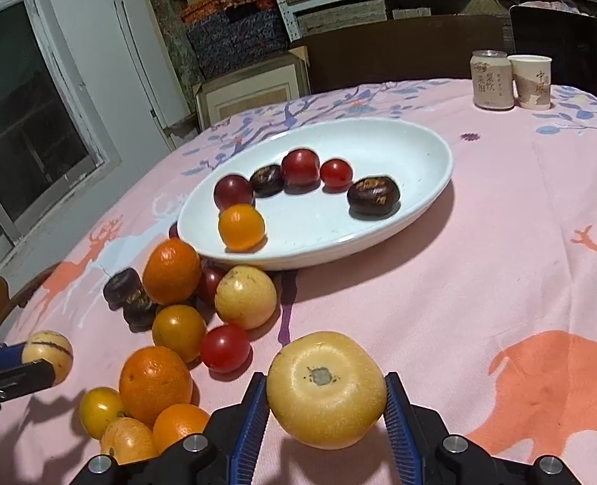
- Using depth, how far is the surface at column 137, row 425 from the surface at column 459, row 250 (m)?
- Around 0.228 m
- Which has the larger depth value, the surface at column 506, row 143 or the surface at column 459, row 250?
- The surface at column 506, row 143
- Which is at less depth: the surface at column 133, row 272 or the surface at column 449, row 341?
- The surface at column 449, row 341
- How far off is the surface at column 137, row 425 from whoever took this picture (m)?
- Around 0.145 m
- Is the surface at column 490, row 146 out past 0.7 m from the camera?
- No
